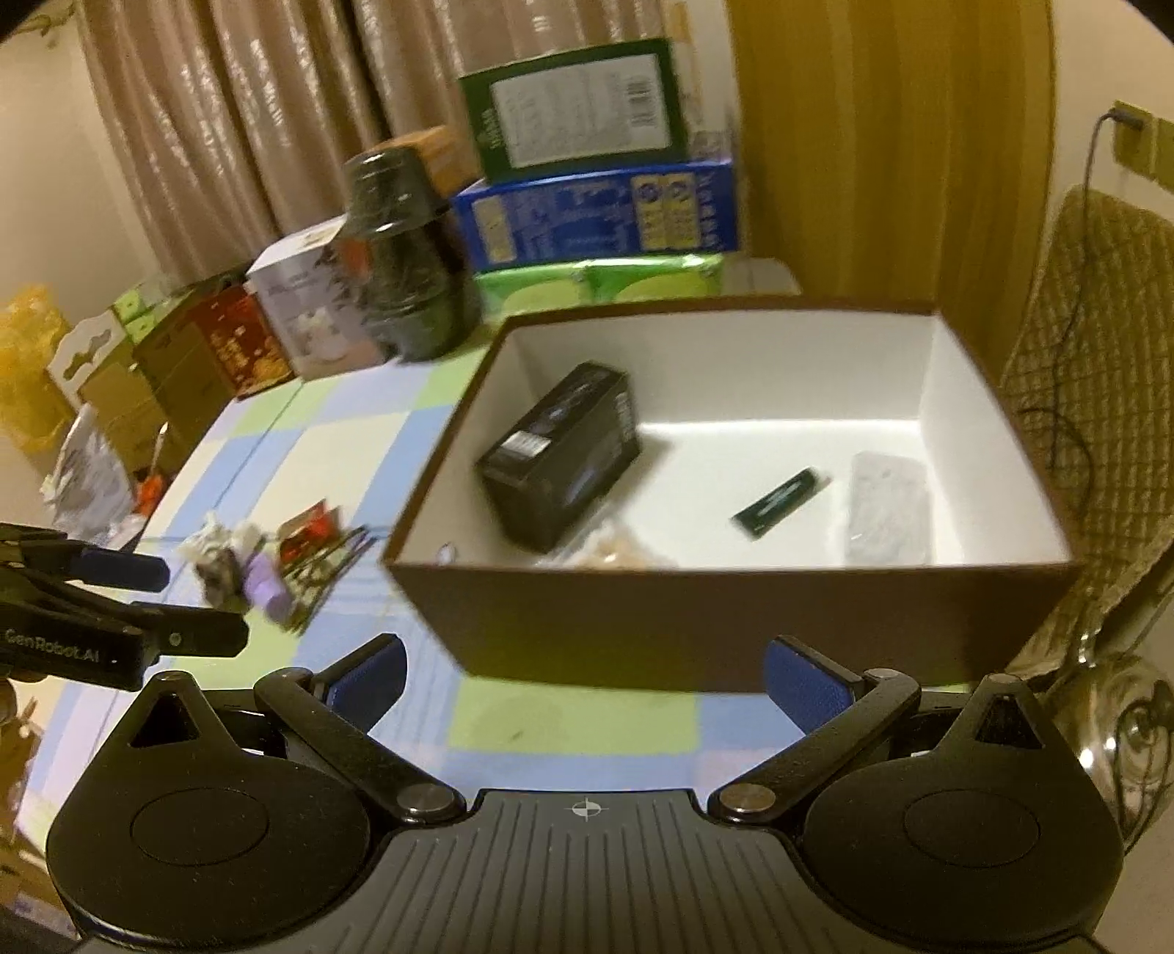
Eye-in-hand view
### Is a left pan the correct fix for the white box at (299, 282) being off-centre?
Yes

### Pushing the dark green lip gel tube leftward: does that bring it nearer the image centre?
Yes

